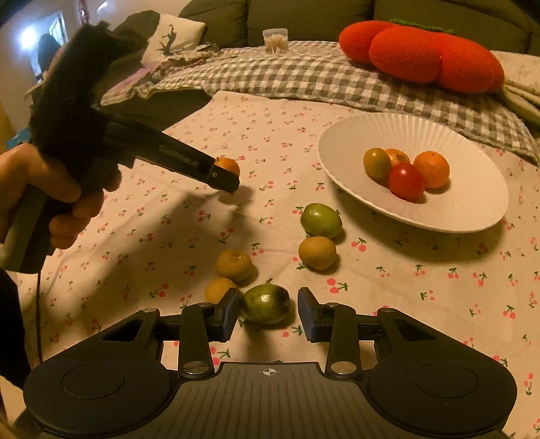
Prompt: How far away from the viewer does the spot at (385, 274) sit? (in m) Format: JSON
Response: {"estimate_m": 0.180}

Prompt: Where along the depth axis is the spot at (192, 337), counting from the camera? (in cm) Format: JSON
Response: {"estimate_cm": 7.2}

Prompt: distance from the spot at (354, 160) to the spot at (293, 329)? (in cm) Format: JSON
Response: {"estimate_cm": 18.5}

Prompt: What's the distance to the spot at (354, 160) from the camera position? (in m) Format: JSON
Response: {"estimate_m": 0.252}

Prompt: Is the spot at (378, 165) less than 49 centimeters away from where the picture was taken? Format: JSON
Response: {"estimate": true}

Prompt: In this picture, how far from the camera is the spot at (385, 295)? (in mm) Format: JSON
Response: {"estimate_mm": 168}

